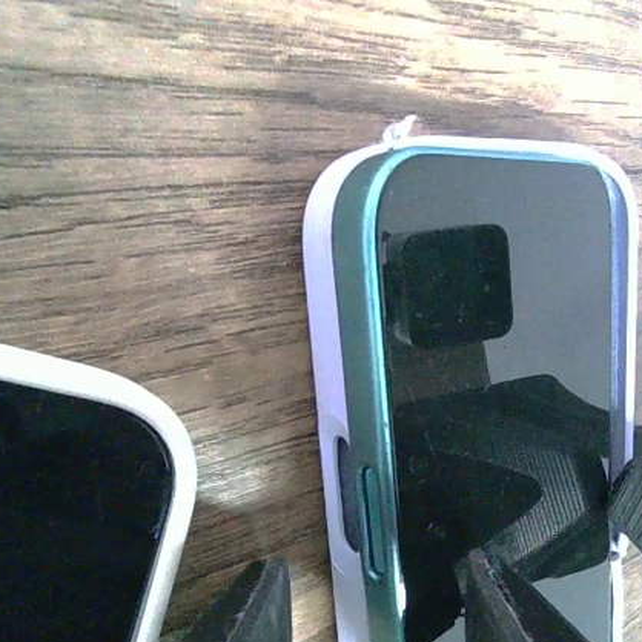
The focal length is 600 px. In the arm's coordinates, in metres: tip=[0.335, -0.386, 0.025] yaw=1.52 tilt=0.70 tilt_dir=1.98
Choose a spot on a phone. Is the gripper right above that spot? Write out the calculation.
Phone: at (469, 261)
Going straight down, the gripper lands at: (374, 590)
Gap right in the image ≈ 0.018 m
Gap up in the image ≈ 0.052 m
Image right, in the arm's axes = (cos(yaw), sin(yaw)) = (cos(1.52), sin(1.52)) = (0.051, 0.999)
Image up, in the arm's axes = (-sin(yaw), cos(yaw)) = (-0.999, 0.051)
Move = gap right × image right + gap up × image up = 0.018 × (0.051, 0.999) + 0.052 × (-0.999, 0.051) = (-0.051, 0.021) m
Goal = tip + move = (0.335, -0.386) + (-0.051, 0.021) = (0.284, -0.365) m
Distance to move = √((-0.051)² + 0.021²) = 0.055 m
Lined up (within 0.02 m)? 0.055 ≥ 0.02, so no
